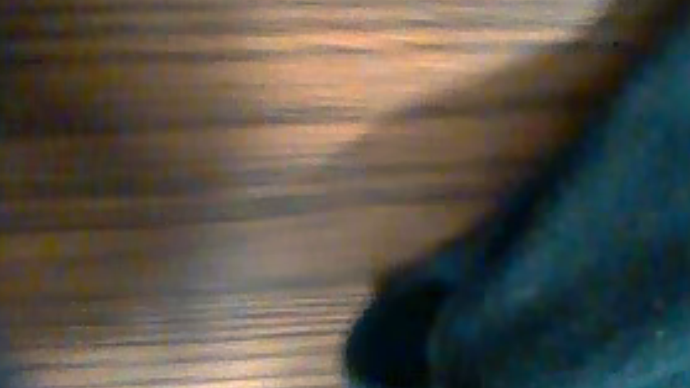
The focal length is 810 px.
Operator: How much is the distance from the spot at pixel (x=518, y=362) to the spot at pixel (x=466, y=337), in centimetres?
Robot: about 0.8 cm
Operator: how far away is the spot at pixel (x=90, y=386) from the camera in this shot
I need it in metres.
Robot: about 0.109 m
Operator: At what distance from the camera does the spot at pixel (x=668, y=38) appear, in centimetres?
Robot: about 9.1 cm
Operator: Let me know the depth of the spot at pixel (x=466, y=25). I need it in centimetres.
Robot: about 9.1 cm
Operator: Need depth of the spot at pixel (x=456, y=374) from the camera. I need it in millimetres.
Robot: about 105 mm
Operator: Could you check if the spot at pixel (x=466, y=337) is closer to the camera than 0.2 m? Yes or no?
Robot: yes
